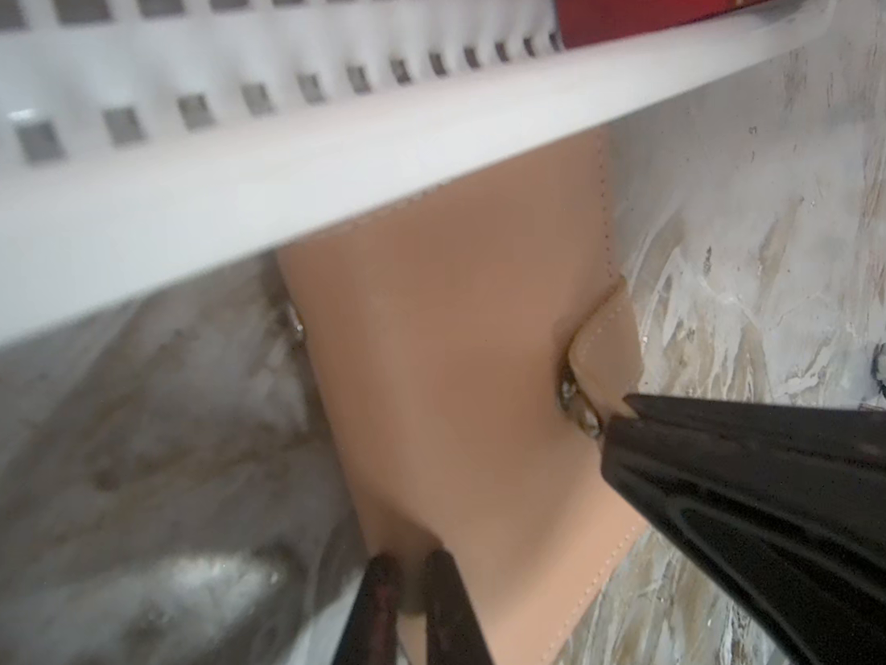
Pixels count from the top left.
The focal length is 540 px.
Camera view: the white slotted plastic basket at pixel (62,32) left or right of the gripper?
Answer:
Left
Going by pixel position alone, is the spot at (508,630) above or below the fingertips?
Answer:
Below
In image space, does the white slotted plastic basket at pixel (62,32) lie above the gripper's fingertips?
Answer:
Yes
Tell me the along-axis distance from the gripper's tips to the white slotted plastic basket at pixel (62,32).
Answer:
0.010 metres
